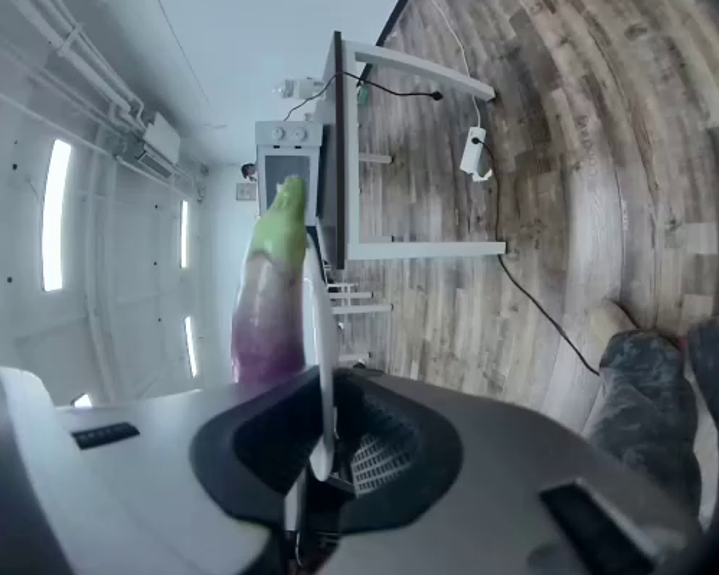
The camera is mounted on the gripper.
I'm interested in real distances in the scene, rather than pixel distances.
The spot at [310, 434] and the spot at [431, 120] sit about 5 ft from each other.
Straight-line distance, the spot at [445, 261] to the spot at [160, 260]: 15 ft.
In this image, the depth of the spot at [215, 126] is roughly 8 ft.
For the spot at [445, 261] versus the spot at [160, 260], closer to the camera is the spot at [445, 261].
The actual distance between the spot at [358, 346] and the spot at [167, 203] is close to 14 ft.
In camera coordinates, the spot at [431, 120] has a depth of 4 ft.
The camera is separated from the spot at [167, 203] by 10 ft.
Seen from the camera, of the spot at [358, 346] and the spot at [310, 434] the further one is the spot at [358, 346].
